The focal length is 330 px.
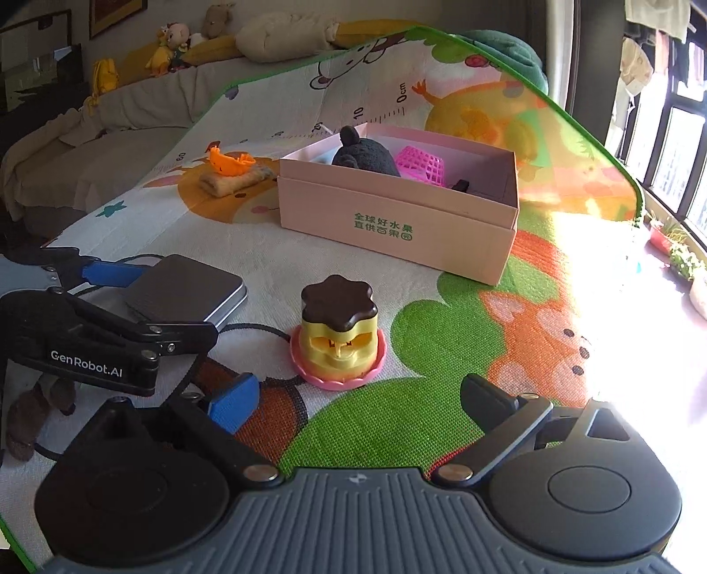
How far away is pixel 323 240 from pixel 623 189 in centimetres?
39.5

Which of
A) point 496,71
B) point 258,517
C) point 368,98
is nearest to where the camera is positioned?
point 258,517

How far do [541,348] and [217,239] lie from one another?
28.5 centimetres

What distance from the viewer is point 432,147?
376mm

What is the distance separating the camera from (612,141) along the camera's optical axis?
1021 millimetres

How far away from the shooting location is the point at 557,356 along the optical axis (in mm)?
192

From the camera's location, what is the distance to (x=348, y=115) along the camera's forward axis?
59.7cm

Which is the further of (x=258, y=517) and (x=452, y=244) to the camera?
(x=452, y=244)

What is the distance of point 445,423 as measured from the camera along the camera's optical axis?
159 millimetres

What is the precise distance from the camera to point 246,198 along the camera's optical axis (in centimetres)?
35.6

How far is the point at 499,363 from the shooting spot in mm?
190

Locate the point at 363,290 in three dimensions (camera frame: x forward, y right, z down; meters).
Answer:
(0.167, 0.003, -0.004)

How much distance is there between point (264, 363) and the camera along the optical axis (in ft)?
0.605

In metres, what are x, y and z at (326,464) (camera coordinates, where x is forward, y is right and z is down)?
(0.140, -0.014, 0.078)

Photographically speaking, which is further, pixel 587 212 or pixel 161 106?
pixel 161 106

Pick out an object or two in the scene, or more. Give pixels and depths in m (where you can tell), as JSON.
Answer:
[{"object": "yellow pudding toy", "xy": [337, 331], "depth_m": 0.153}, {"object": "pink mesh ball", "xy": [420, 165]}]

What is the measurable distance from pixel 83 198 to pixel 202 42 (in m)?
0.918

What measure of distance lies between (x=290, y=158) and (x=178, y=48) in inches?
63.11
